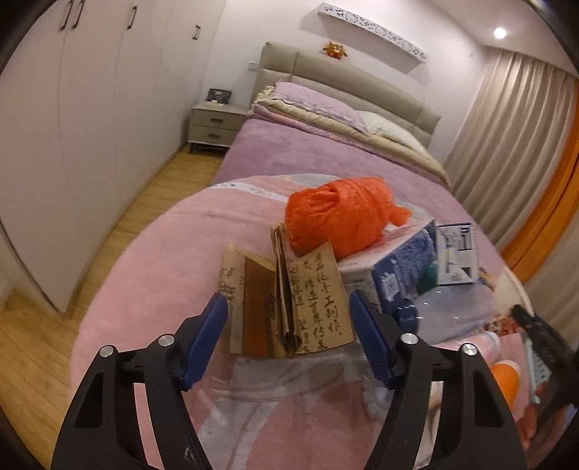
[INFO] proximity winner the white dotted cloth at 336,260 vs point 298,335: not found
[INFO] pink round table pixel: 156,260
